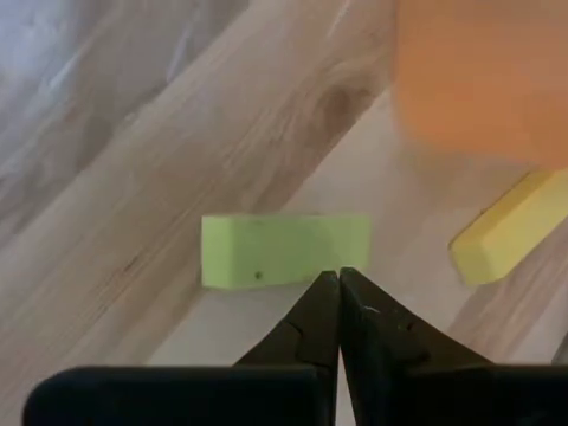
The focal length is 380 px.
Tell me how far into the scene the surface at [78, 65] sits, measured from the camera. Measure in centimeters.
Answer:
Close to 8.7 cm.
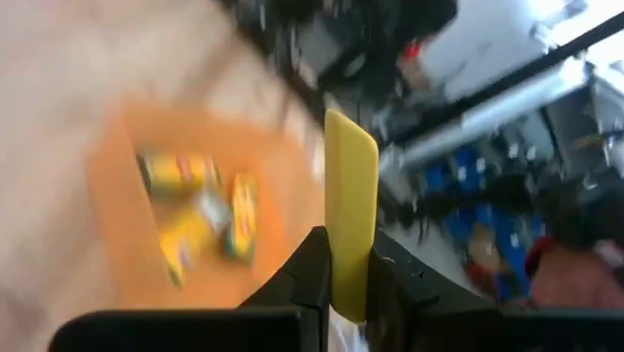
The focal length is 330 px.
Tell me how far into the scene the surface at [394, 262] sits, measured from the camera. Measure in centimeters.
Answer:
Close to 7.6 cm.
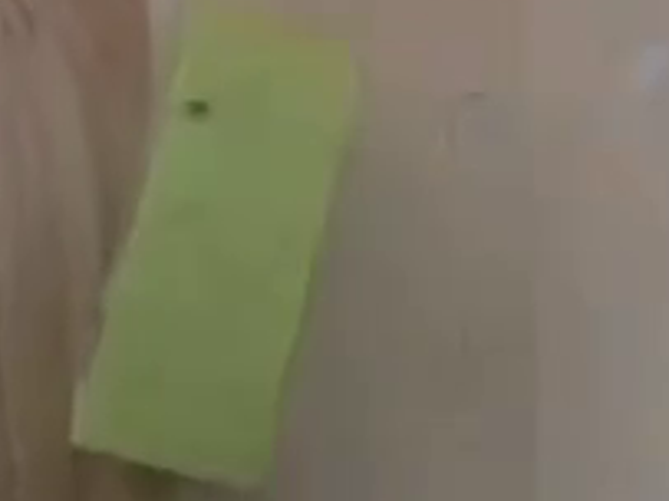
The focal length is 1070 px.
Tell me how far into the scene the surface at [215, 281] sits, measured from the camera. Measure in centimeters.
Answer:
Close to 11.5 cm.
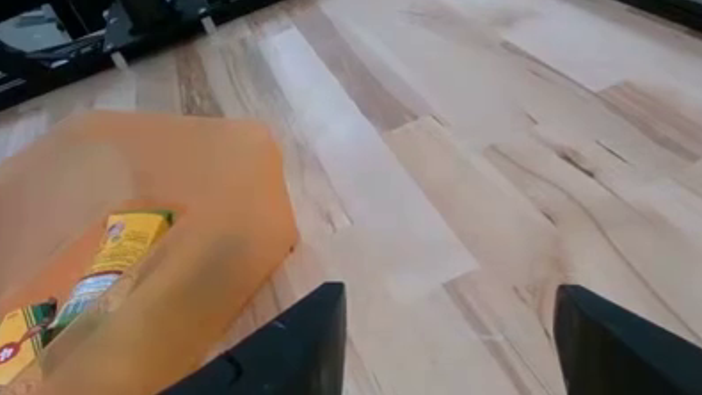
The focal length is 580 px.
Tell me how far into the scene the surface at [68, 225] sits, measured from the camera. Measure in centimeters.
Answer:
Close to 40.1 cm.
